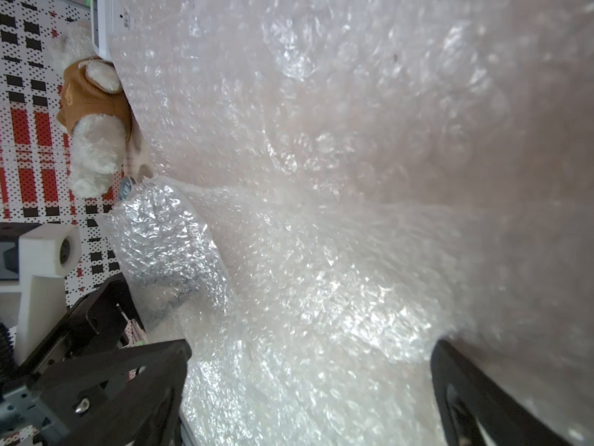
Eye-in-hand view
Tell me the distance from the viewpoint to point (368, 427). 121 mm
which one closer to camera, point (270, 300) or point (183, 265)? point (270, 300)
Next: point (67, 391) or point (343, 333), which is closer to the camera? point (343, 333)
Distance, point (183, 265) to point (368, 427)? 180 mm
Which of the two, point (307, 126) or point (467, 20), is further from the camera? point (307, 126)
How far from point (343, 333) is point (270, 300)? 54 mm
